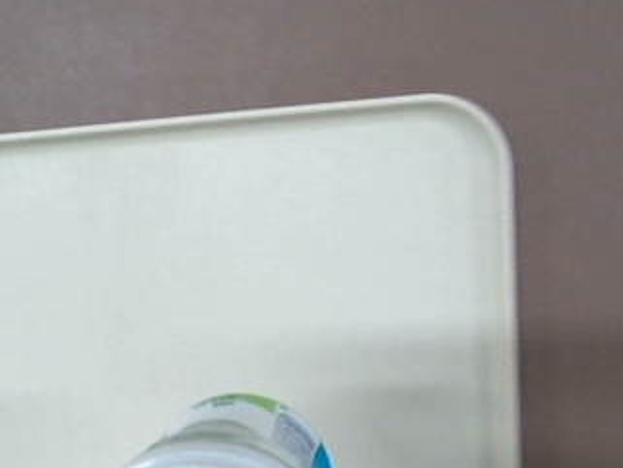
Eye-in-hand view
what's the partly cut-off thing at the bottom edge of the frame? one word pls Container
how far is it the surface at [266, 16] to the cream-beige tray located at [14, 340]
Report lengths in mm. No need to be exact. The straight-line distance between the surface at [266, 16] and the cream-beige tray located at [14, 340] is 191 millimetres.
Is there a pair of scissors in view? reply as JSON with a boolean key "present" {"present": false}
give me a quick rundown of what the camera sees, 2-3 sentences A pale cream tray with a raised rim and a rounded corner sits on a plain brownish surface. At the bottom edge there's a partly cut-off container with a whitish top and a label showing white, green and blue. Nothing else is visible on the tray.
